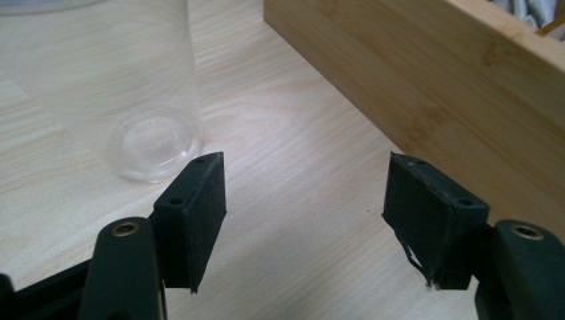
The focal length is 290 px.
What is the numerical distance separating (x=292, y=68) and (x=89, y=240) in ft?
0.477

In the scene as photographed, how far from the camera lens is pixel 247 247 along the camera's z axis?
127 millimetres

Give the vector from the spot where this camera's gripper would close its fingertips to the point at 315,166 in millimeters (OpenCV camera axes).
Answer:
(7, -4, 37)

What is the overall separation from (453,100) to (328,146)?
0.062 metres

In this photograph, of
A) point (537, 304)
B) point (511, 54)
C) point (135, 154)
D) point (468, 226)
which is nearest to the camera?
point (537, 304)

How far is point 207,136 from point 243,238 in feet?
0.195

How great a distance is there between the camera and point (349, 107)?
174 millimetres

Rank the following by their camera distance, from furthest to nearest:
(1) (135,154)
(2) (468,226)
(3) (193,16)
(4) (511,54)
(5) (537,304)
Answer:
1. (3) (193,16)
2. (1) (135,154)
3. (4) (511,54)
4. (2) (468,226)
5. (5) (537,304)

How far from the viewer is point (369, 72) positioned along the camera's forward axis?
0.499 feet

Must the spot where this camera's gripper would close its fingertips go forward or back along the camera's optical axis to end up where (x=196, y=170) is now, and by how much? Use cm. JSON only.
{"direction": "back", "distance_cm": 2.8}

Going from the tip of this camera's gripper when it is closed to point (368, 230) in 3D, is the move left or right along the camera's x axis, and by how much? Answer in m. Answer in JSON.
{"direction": "right", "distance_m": 0.030}

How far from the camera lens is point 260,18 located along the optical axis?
0.709 ft

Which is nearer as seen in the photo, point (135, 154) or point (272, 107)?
point (135, 154)

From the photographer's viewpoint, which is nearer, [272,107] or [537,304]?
[537,304]

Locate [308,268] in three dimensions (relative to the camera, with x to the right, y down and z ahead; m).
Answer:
(0.011, 0.046, 0.123)

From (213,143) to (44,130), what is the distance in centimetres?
9.0

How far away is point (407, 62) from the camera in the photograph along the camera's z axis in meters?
0.130

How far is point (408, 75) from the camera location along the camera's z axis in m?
0.133

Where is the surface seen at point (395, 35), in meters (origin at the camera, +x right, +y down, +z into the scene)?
(0.050, -0.056, 0.129)

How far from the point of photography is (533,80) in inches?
3.72

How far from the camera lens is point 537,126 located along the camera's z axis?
0.099m

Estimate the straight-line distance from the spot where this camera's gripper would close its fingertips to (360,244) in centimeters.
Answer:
4.3

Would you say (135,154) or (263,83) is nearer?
(135,154)

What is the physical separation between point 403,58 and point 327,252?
0.094 meters

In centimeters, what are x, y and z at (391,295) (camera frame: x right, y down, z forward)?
(4.5, 5.6, 12.0)

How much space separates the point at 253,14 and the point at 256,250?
0.578ft

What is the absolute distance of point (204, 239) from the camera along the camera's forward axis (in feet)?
0.257
